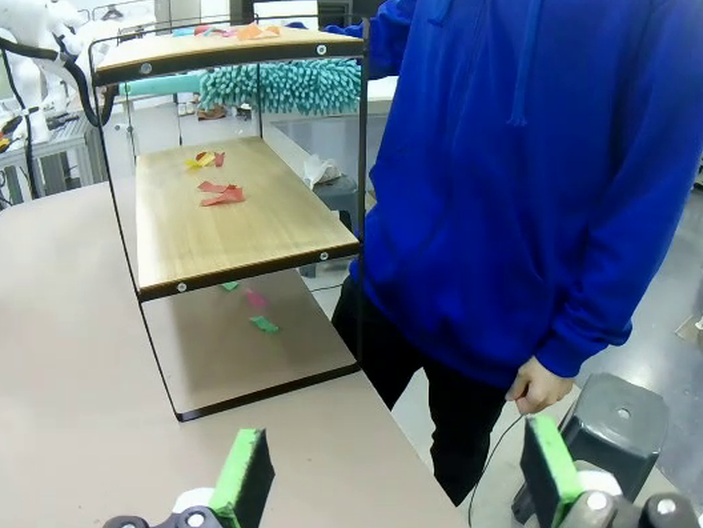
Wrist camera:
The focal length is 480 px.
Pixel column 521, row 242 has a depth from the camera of 0.500 metres.
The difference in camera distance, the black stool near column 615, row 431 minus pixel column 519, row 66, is 0.554 metres.
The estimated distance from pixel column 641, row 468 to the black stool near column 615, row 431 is 0.114 metres.
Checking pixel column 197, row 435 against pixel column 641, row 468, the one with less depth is pixel column 197, row 435.
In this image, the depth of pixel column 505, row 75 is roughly 0.439 metres.
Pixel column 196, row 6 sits 5.267 metres from the camera.
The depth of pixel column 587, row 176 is 0.432 metres.
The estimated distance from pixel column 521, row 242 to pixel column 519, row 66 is 0.189 metres.
